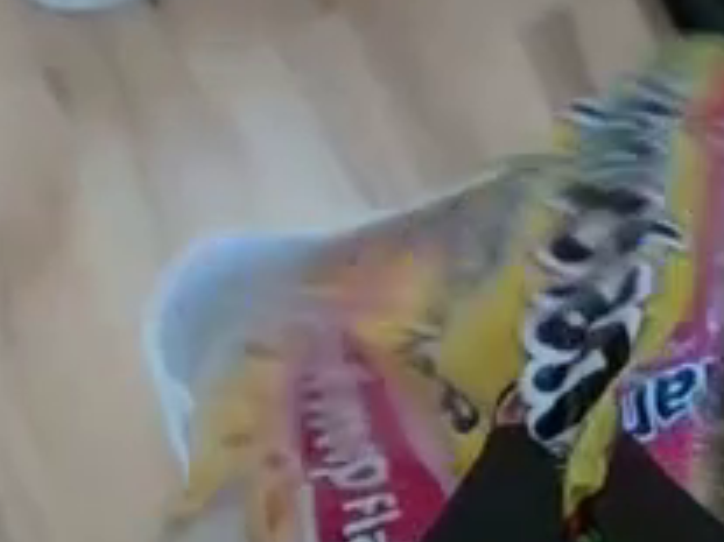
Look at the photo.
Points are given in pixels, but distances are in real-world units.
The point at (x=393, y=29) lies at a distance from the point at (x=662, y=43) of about 8.7 cm.
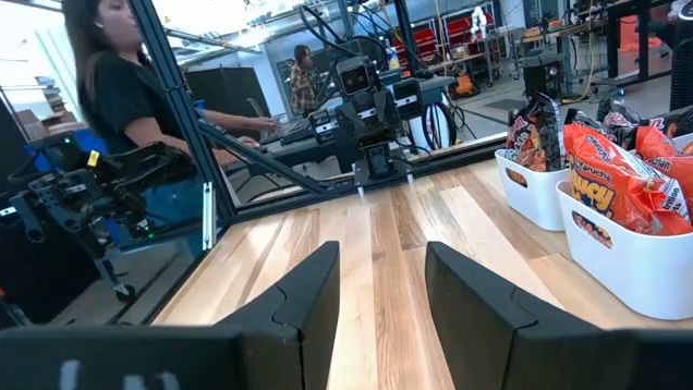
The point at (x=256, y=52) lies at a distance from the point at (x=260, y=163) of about 359.6 cm.
